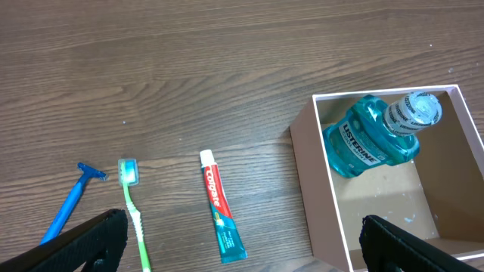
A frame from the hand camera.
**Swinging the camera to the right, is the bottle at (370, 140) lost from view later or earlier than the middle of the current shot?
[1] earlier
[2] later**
2

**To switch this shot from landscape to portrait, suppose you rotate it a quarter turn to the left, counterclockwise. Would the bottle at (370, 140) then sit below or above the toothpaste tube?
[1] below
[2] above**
2

